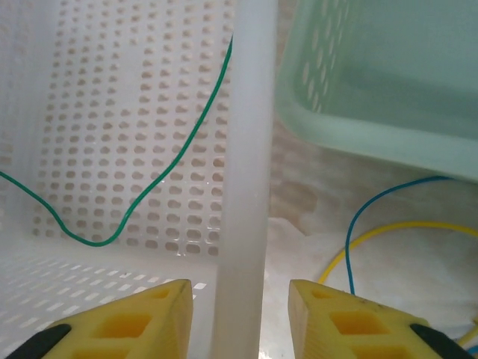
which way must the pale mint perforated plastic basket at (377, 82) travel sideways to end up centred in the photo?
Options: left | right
left
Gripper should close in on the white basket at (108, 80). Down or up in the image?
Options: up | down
up
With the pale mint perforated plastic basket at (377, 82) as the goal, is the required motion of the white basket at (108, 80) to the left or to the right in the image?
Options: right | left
right
